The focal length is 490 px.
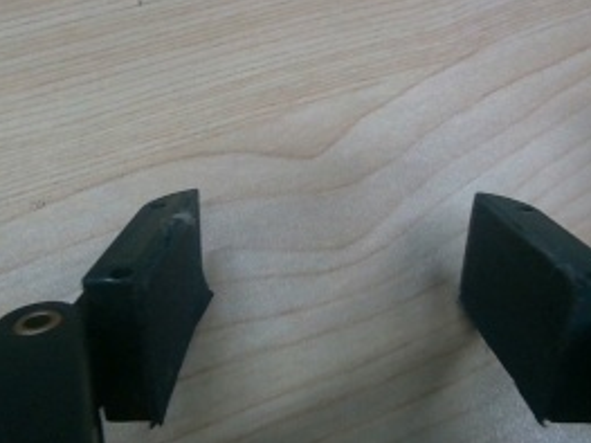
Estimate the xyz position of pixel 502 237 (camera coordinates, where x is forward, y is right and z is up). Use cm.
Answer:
(8.0, 3.4, -0.3)

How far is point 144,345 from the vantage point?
67 mm

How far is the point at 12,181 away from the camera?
117 millimetres

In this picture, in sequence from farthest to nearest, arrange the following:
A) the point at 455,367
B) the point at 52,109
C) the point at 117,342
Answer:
the point at 52,109 → the point at 455,367 → the point at 117,342

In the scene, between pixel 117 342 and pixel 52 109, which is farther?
pixel 52 109

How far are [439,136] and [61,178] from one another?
0.311 ft

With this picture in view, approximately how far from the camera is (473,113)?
0.128m

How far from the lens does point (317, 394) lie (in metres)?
0.098

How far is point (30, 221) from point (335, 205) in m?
0.072

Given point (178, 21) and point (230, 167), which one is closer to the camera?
point (230, 167)

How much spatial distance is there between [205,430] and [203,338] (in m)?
0.018

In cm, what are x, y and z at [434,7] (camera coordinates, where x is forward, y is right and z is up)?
(14.6, 4.2, 6.4)

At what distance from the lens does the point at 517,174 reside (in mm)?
120

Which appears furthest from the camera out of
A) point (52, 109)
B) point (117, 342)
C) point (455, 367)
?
point (52, 109)

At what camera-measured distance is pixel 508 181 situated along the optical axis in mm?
120

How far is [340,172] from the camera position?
12.0cm

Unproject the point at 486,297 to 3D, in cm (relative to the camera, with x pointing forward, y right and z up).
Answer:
(8.5, 3.3, -1.3)

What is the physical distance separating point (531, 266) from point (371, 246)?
1.66 inches

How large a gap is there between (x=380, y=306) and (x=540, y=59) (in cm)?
8.8

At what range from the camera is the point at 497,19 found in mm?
144

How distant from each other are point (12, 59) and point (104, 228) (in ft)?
0.206

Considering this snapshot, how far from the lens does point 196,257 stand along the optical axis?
0.086 metres

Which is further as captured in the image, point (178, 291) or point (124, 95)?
point (124, 95)
